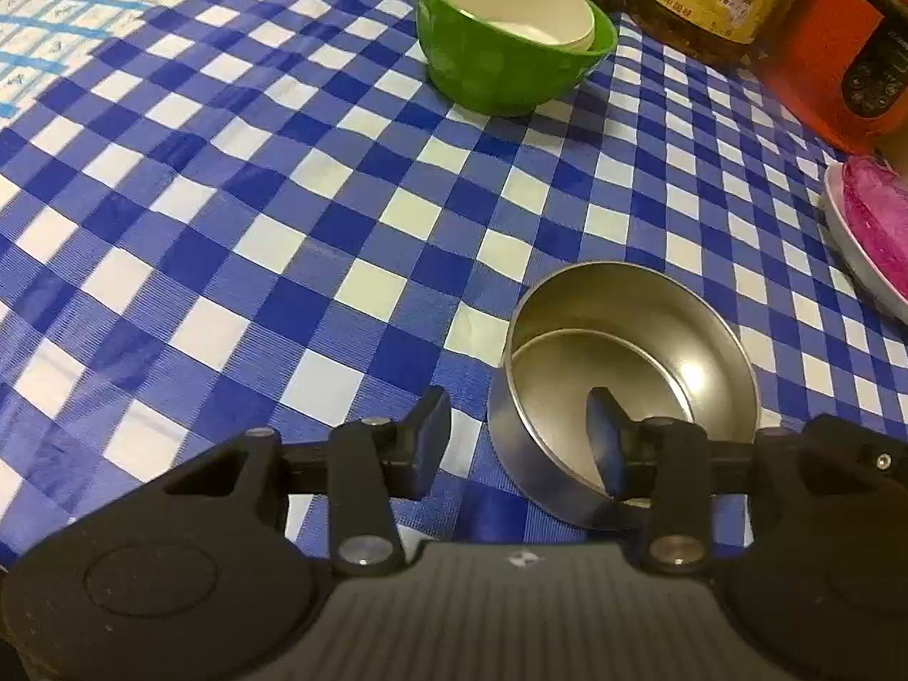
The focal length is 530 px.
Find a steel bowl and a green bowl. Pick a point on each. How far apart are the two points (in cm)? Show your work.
Steel bowl: pixel (644, 345), depth ≈ 23.1 cm
Green bowl: pixel (494, 75), depth ≈ 32.4 cm
Difference across the image ≈ 17.3 cm
Depth difference = 32.4 - 23.1 = 9.3 cm
Total distance = √(difference across the image² + depth difference²) = √(17.3² + 9.3²) = 19.6 cm
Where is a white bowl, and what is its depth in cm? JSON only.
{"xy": [515, 3], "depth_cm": 37.7}
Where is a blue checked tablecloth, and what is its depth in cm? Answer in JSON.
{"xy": [252, 217], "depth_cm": 23.9}
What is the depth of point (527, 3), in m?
0.377
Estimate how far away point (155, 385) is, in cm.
17.2
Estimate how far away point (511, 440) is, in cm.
19.1
